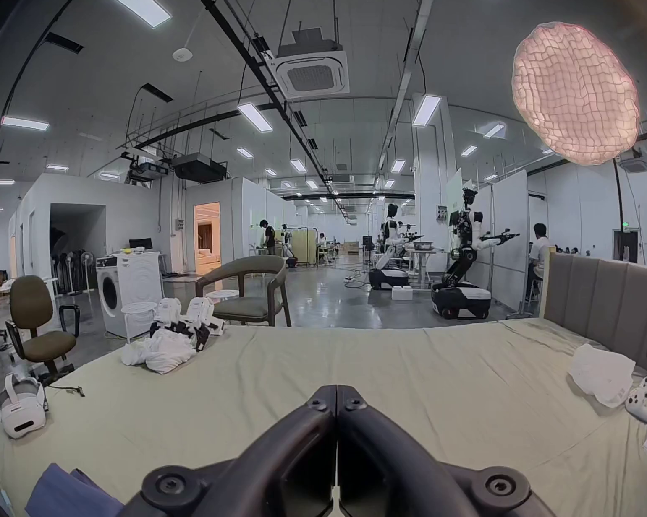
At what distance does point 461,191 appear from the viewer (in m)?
3.409

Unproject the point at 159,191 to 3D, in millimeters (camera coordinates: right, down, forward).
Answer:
(-5301, -2290, 6432)

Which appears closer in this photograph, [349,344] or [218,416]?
[218,416]

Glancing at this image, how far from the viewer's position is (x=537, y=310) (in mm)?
2486

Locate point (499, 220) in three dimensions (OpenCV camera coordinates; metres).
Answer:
(2.458, -0.600, 2.729)

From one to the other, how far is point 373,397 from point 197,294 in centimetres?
139.9

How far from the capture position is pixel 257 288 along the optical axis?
15.384 ft

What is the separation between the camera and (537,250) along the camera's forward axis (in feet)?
7.860

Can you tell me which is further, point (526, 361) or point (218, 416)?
point (526, 361)

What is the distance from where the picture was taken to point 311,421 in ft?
0.235

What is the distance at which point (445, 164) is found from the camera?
545.6 centimetres

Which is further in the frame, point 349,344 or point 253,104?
point 253,104

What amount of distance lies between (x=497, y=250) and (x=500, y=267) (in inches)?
10.01

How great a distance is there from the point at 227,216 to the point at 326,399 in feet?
25.004

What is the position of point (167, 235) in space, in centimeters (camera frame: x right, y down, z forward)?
(-487.6, -82.0, 647.2)

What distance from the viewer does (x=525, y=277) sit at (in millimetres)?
2097

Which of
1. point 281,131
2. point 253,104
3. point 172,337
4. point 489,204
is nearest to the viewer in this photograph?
point 172,337

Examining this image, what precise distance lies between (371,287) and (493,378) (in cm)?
386.9

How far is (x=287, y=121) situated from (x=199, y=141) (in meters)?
3.427

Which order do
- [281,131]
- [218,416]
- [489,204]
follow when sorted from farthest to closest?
1. [281,131]
2. [489,204]
3. [218,416]

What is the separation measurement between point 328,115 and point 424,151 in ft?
9.678

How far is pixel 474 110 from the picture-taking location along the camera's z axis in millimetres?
5165

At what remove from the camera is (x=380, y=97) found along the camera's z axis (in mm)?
5477
